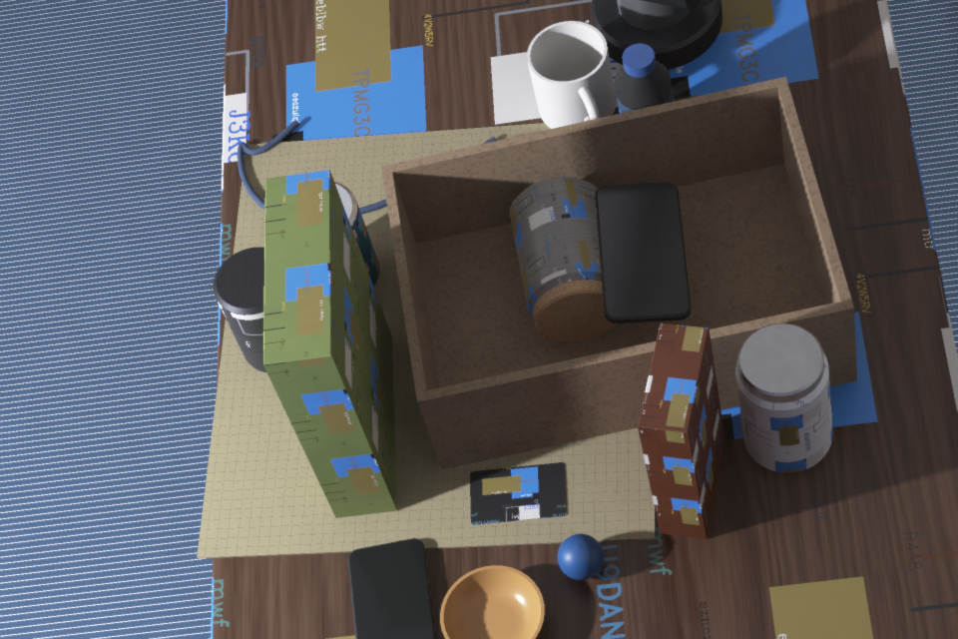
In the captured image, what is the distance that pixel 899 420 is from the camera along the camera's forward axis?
1919 mm

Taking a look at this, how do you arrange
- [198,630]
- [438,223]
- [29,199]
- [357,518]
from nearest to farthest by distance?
[357,518]
[438,223]
[198,630]
[29,199]

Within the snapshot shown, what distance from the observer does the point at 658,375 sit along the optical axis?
69.53 inches

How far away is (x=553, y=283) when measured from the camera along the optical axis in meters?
1.953

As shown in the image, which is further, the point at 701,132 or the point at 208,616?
the point at 208,616

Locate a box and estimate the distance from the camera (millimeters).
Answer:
(328, 343), 1739 millimeters

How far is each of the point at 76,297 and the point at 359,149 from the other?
3.150 ft

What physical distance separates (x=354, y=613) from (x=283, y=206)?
0.362 metres

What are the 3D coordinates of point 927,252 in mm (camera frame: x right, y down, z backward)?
(413, -62, -2009)

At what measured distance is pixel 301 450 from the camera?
6.570ft

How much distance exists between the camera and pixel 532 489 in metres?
1.939

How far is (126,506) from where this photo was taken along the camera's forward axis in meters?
2.827

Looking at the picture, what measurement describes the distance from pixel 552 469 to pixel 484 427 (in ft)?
0.254

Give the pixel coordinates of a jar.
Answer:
(561, 258)

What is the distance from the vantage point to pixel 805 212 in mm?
1982

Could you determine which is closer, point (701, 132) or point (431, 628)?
point (431, 628)

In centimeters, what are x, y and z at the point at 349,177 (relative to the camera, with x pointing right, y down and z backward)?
(-12.8, -14.1, -216.6)

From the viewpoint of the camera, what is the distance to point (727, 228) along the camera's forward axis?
2.054 m

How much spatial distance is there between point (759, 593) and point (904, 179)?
1.474ft
